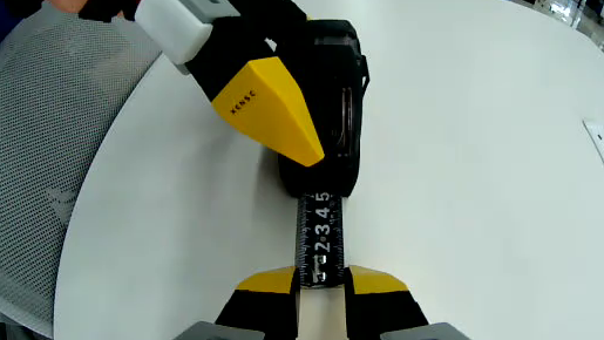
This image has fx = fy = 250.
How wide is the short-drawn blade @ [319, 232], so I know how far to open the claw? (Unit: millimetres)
22 mm.

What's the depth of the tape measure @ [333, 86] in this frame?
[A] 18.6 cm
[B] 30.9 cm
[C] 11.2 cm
[C] 11.2 cm

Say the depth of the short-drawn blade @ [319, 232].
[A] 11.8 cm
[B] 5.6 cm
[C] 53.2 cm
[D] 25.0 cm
[A] 11.8 cm

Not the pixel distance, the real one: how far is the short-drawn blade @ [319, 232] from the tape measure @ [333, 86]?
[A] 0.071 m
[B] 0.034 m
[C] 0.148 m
[A] 0.071 m

